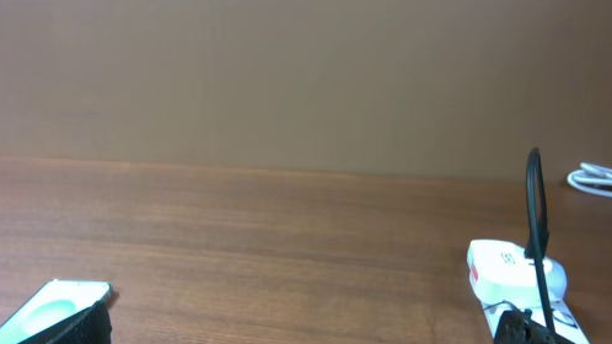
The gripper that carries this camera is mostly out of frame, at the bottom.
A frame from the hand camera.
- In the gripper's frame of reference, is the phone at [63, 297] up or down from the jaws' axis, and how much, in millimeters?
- down: 180 millimeters
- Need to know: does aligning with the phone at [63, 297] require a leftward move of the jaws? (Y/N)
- Y
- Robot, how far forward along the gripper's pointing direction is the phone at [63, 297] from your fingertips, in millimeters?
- 217 millimeters
